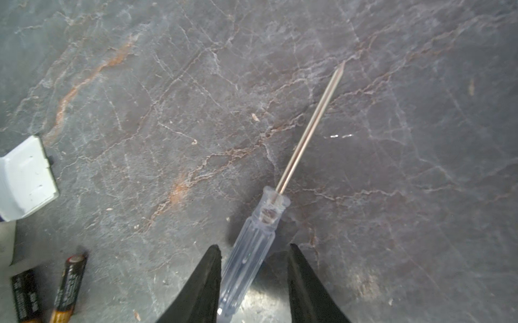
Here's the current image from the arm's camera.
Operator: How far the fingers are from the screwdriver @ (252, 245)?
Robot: About 0.6 cm
